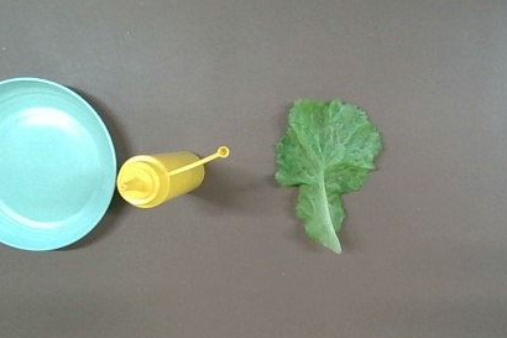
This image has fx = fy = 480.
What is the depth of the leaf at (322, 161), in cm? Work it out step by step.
Physical size ≈ 13.8 cm
Edge pixels: (300, 216), (347, 103)
Apparent size = √((347 - 300)² + (216 - 103)²) = 122 px
Distance from the camera = focal length · physical size / apparent size = 480 · 13.8 / 122 = 54.3 cm
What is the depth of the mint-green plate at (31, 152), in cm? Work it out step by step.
Physical size ≈ 19.8 cm
Edge pixels: (31, 78), (31, 249)
Apparent size = 249 - 78 = 171 px
Distance from the camera = focal length · physical size / apparent size = 480 · 19.8 / 171 = 55.6 cm
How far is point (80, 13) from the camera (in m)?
0.546
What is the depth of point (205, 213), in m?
0.571
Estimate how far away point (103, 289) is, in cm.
58.7
